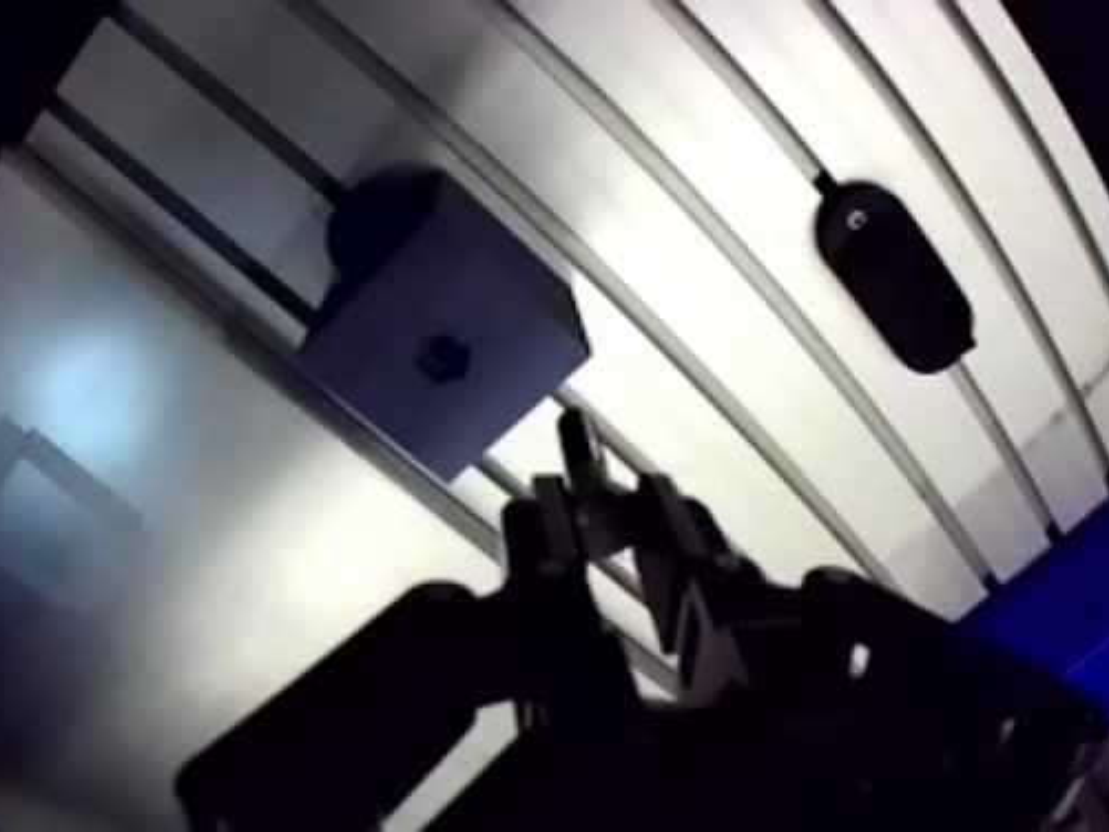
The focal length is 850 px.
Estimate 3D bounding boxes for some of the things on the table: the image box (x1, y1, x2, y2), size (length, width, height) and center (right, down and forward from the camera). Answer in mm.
1. dark gray box: [301, 170, 589, 480]; [92, 79, 68]; [-46, -44, 317] mm
2. black oval object: [815, 181, 974, 374]; [99, 44, 21]; [154, -61, 356] mm

